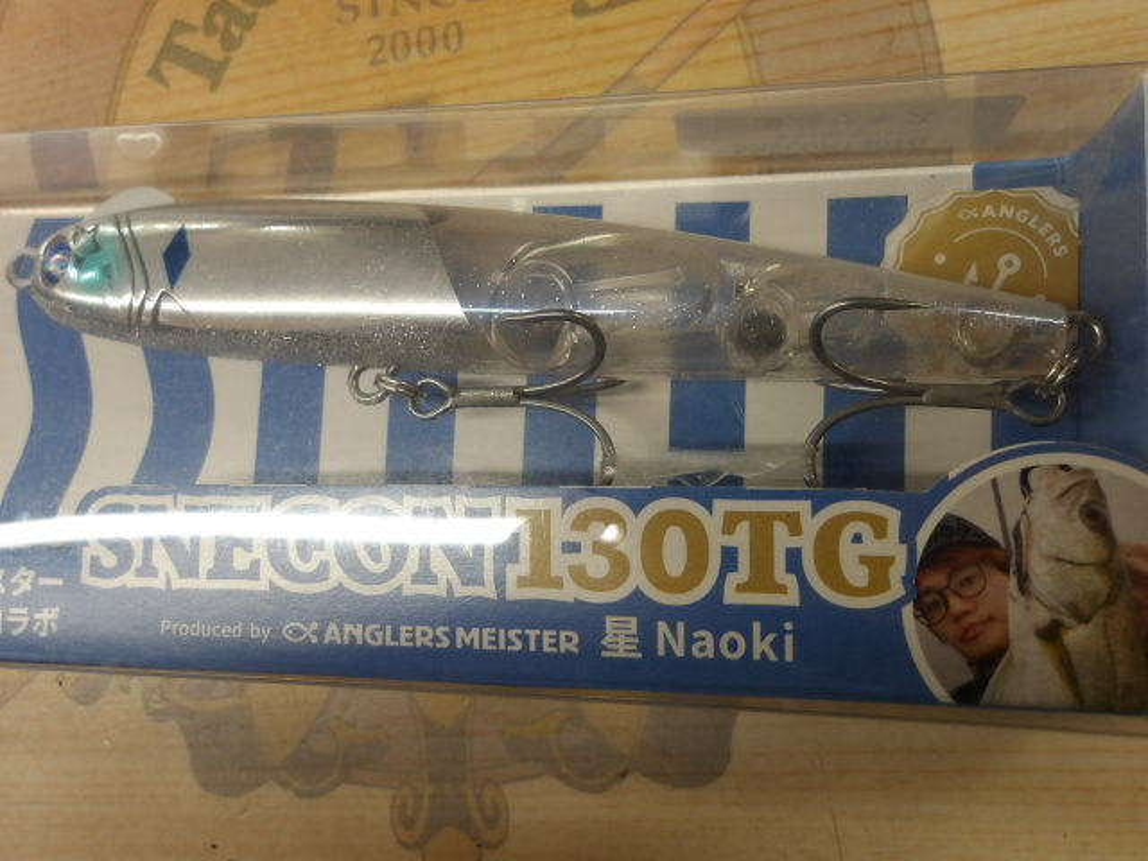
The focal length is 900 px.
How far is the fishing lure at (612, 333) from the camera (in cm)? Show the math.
Edges: (6, 264), (1058, 417)
Physical span ≈ 12.9 cm
Span in the image = sqrt((1058 - 6)^2 + (417 - 264)^2) = 1063 px
Distance from the camera = focal length * physical span / span in the image = 900 * 12.9 / 1063 = 10.9 cm
